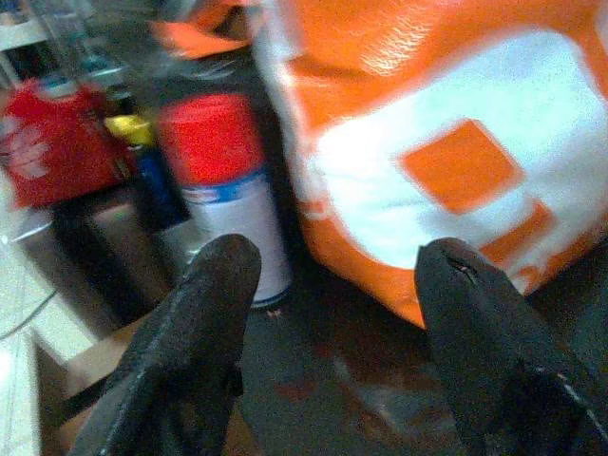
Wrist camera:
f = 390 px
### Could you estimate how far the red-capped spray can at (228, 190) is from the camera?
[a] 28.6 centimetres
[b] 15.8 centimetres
[a]

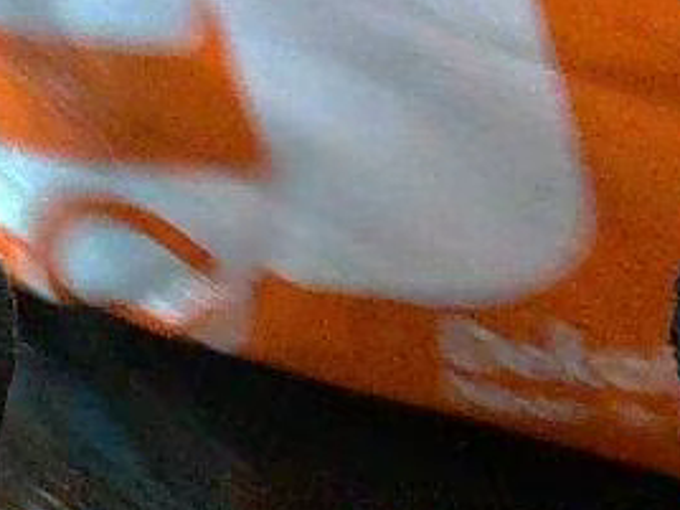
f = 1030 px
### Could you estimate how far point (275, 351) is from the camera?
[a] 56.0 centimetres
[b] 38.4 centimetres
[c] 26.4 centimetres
[c]

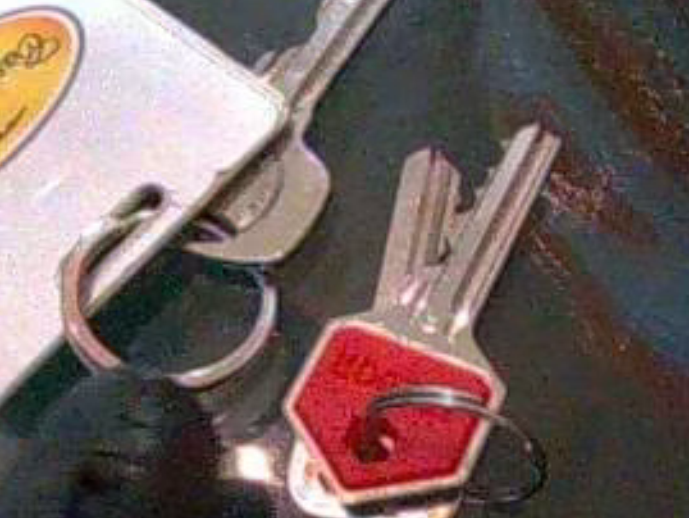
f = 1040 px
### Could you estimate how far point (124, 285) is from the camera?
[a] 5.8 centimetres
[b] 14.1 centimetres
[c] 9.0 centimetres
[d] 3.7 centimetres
[b]

